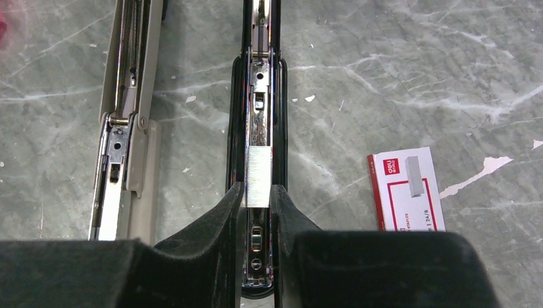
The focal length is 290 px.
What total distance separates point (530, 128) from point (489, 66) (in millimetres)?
53

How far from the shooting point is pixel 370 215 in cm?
19.5

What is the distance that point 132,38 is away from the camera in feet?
0.599

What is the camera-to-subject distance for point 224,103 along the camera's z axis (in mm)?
203

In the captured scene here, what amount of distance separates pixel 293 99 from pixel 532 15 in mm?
194

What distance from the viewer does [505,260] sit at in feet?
0.637

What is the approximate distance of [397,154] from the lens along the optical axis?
0.189 m

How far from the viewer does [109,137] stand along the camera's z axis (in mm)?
171

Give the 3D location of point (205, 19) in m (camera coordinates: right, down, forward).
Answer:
(-0.047, -0.097, 0.211)

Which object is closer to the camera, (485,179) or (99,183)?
(99,183)

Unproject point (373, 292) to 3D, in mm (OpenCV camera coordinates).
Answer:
(10, 14, 30)

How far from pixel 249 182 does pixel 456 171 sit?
5.86 inches

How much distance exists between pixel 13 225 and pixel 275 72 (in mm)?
194

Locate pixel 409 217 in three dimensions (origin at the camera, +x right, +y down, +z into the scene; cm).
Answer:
(8.7, 4.0, 18.5)

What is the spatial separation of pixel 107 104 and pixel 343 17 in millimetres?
171

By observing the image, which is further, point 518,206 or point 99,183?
point 518,206

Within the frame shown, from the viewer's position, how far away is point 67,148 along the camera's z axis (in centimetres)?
19.5

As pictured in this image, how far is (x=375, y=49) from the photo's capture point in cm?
21.2

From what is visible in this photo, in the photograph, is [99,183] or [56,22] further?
[56,22]

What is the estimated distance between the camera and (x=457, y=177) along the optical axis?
0.659 feet

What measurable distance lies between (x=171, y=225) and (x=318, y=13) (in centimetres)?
18.1
